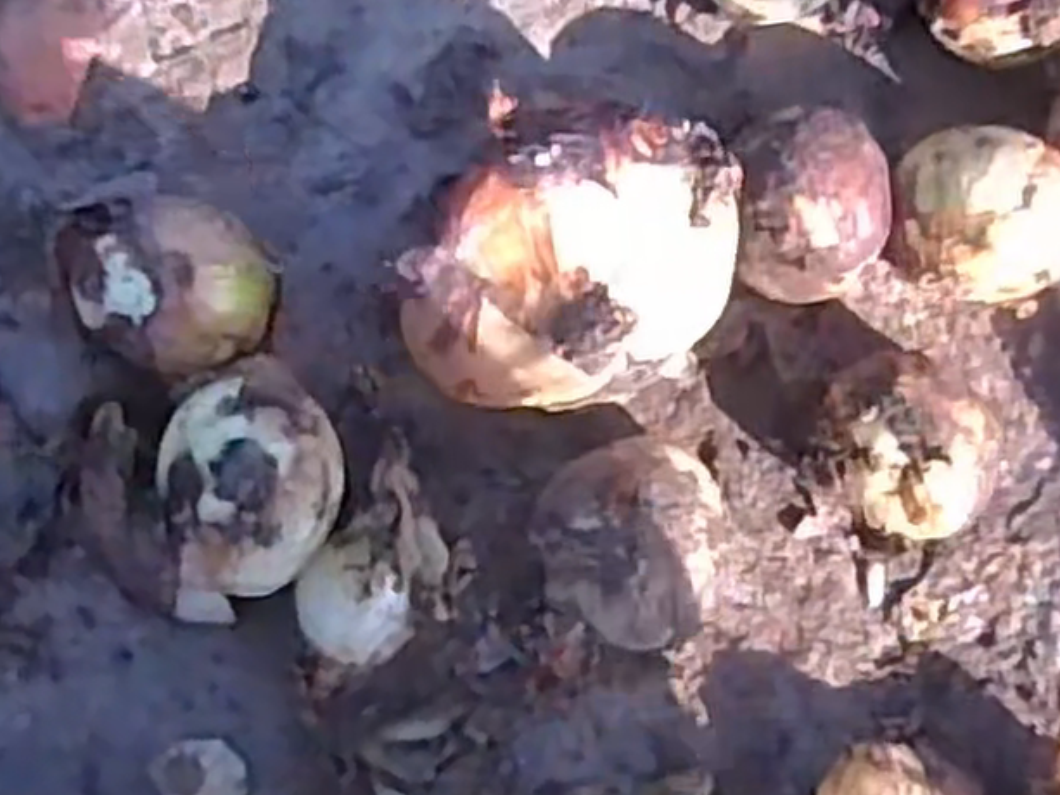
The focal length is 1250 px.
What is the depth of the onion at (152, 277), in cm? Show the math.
Edge pixels: (59, 280), (278, 280)
Real span ≈ 7.2 cm
Span in pixels = 278 - 59 = 219 px
Distance = focal length · real span / span in pixels = 1250 · 7.2 / 219 = 41.1 cm
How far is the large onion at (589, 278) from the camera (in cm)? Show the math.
Edge pixels: (398, 263), (737, 263)
Real span ≈ 11.1 cm
Span in pixels = 737 - 398 = 339 px
Distance = focal length · real span / span in pixels = 1250 · 11.1 / 339 = 40.9 cm
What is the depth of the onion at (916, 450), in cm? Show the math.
Edge pixels: (903, 353), (903, 547)
Real span ≈ 6.6 cm
Span in pixels = 547 - 353 = 194 px
Distance = focal length · real span / span in pixels = 1250 · 6.6 / 194 = 42.5 cm
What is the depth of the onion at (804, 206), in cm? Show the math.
Edge pixels: (813, 106), (813, 305)
Real span ≈ 6.7 cm
Span in pixels = 305 - 106 = 199 px
Distance = focal length · real span / span in pixels = 1250 · 6.7 / 199 = 42.1 cm
